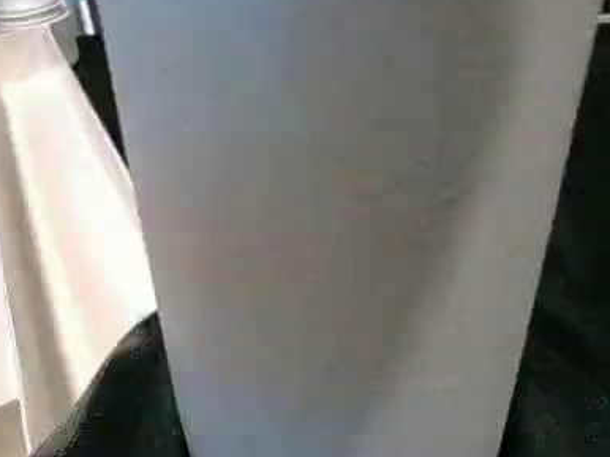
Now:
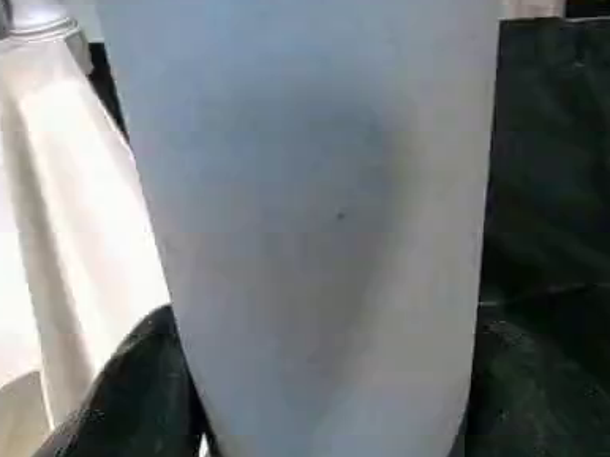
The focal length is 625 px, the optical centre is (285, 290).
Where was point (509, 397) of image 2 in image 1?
on the gripper
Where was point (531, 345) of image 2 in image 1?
on the gripper
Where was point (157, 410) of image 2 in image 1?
on the gripper
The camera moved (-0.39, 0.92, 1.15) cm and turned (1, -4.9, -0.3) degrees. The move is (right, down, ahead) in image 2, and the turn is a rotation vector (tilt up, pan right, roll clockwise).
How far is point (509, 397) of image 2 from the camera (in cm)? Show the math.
Same point in image 1: it moves with the camera, so can't triangulate
Depth by eye ~ 6.9 cm
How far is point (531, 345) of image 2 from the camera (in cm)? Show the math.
Same point in image 1: it moves with the camera, so can't triangulate
Depth by eye ~ 7.5 cm
